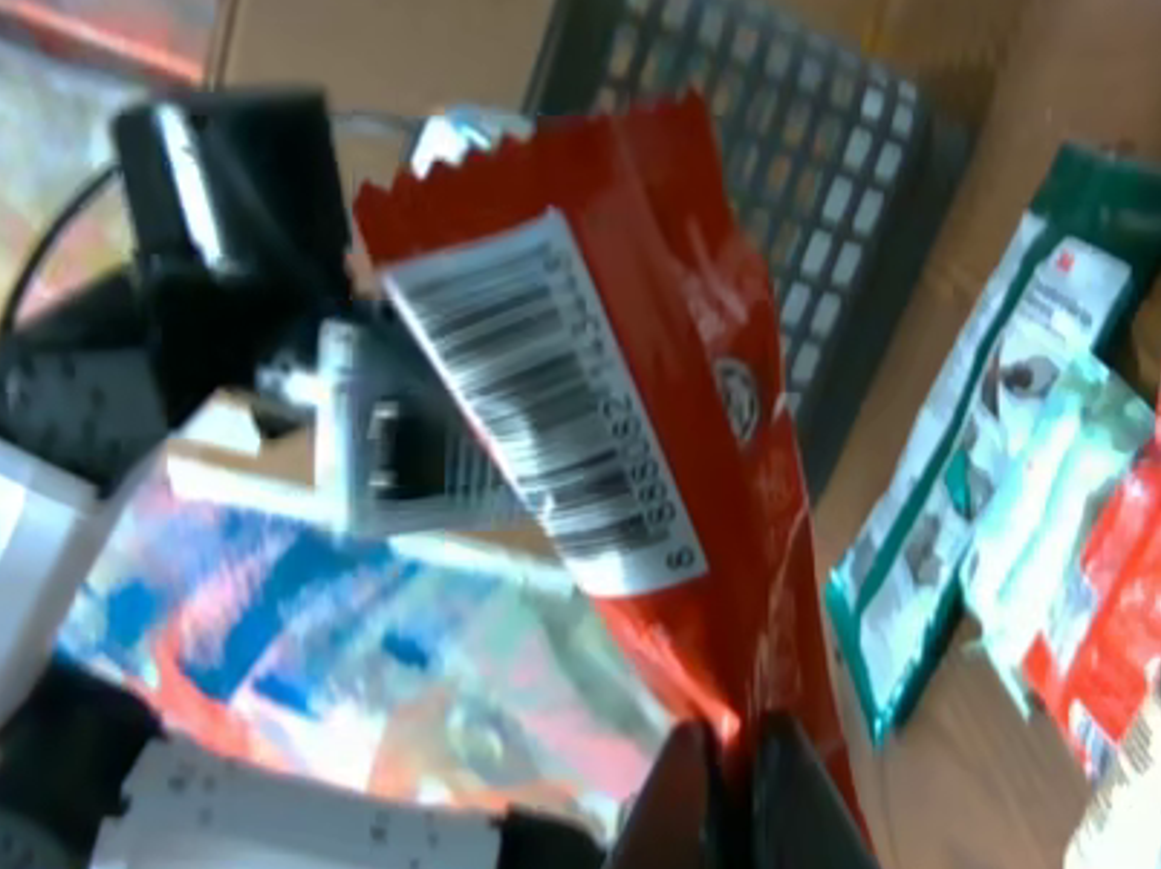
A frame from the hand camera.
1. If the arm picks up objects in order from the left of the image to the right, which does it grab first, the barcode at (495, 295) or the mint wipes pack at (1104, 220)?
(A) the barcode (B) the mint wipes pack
A
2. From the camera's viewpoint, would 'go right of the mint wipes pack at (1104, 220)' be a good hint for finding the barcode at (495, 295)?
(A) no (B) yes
A
